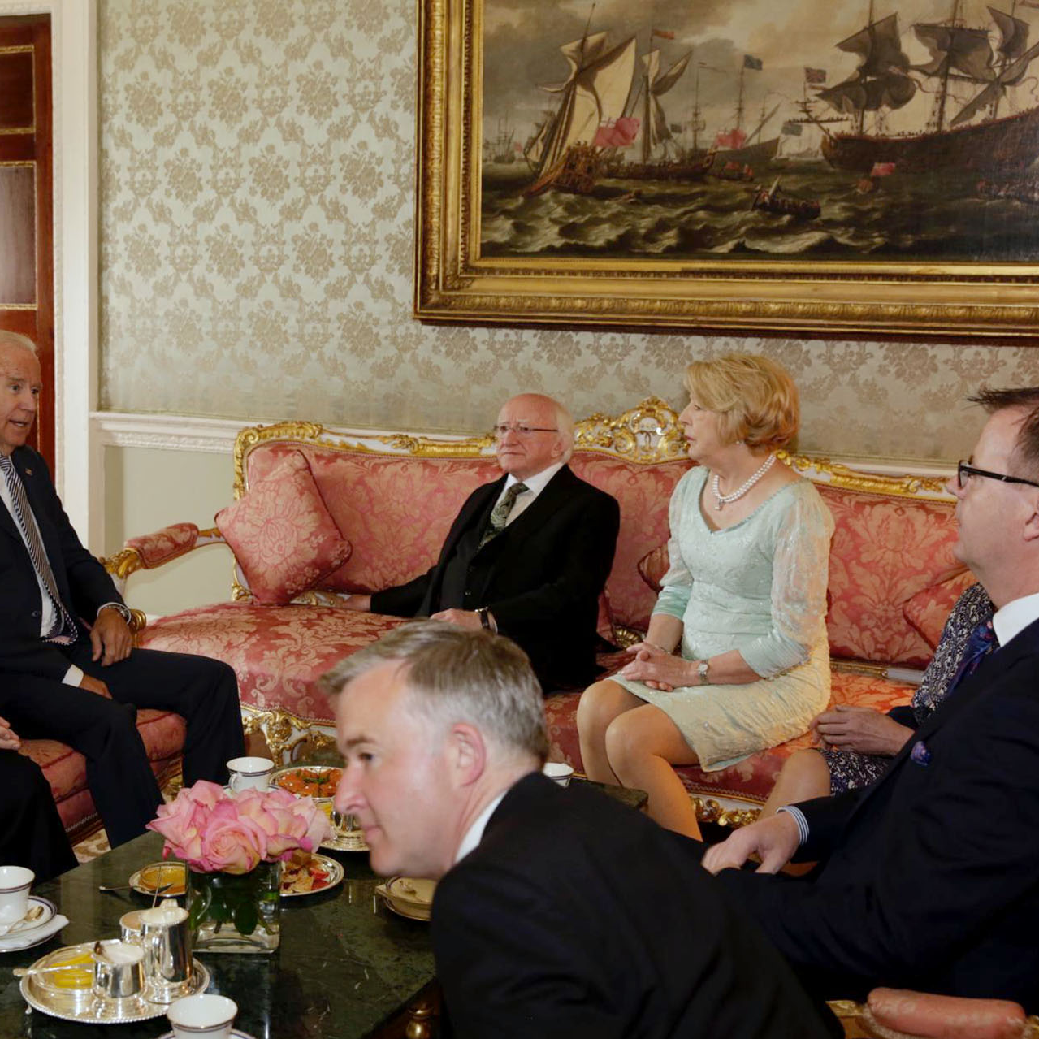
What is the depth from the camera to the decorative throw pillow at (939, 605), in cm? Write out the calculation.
Edges: (968, 571), (925, 643)
True size across the line of sight ≈ 23.5 cm
Size in the image = sqrt((968 - 925)^2 + (643 - 571)^2) = 84 px
Focal length ≈ 1330 px
Depth = focal length * true size / size in the image = 1330 * 23.5 / 84 = 372.1 cm
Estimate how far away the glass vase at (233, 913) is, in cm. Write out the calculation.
Edges: (186, 905), (280, 905)
True size across the line of sight ≈ 15.5 cm
Size in the image = 280 - 186 = 94 px
Depth = focal length * true size / size in the image = 1330 * 15.5 / 94 = 219.3 cm
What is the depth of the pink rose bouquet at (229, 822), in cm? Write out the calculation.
Edges: (150, 822), (325, 838)
True size across the line of sight ≈ 28.1 cm
Size in the image = sqrt((325 - 150)^2 + (838 - 822)^2) = 176 px
Depth = focal length * true size / size in the image = 1330 * 28.1 / 176 = 212.3 cm
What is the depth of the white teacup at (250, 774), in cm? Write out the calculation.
Edges: (226, 768), (274, 768)
True size across the line of sight ≈ 9.5 cm
Size in the image = 274 - 226 = 48 px
Depth = focal length * true size / size in the image = 1330 * 9.5 / 48 = 263.2 cm
